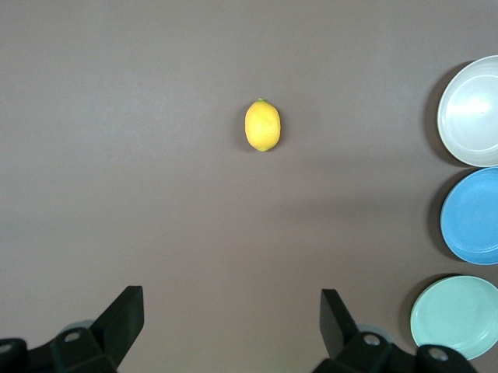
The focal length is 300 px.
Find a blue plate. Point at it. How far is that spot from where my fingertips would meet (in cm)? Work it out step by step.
Where the fingertips would meet: pixel (232, 303), depth: about 16.4 cm
Blue plate: pixel (472, 216), depth: about 59.3 cm
Ahead = object depth - fingertip depth = 59.3 - 16.4 = 42.9 cm
Right of the fingertips: about 44.9 cm
Down from the fingertips: about -0.9 cm
Distance = sqrt(ahead^2 + right^2 + down^2) = sqrt(42.9^2 + 44.9^2 + (-0.9)^2) = 62.1 cm
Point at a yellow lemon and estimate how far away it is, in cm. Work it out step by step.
Pixel: (262, 125)
Opposite edges: (263, 99), (263, 151)
Span in pixels = 151 - 99 = 52 px
Physical span: about 9.1 cm
Distance = focal length * physical span / span in pixels = 300 * 9.1 / 52 = 52.5 cm
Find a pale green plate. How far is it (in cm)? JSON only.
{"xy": [457, 315], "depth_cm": 63.6}
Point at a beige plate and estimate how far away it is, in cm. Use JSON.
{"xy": [470, 113], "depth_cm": 56.1}
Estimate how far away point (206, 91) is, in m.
0.56
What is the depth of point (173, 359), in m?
0.66
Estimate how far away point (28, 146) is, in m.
0.57
